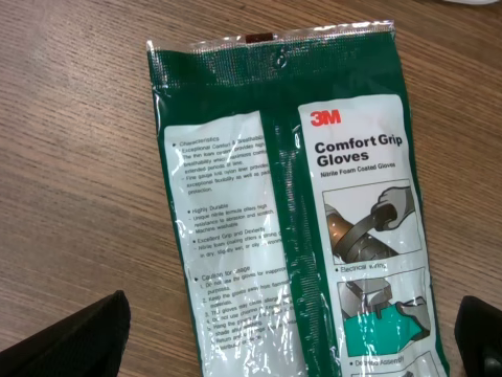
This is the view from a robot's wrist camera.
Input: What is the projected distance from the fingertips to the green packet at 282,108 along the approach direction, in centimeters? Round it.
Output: 11
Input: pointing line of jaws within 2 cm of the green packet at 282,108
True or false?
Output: false
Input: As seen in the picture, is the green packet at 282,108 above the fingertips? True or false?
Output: true
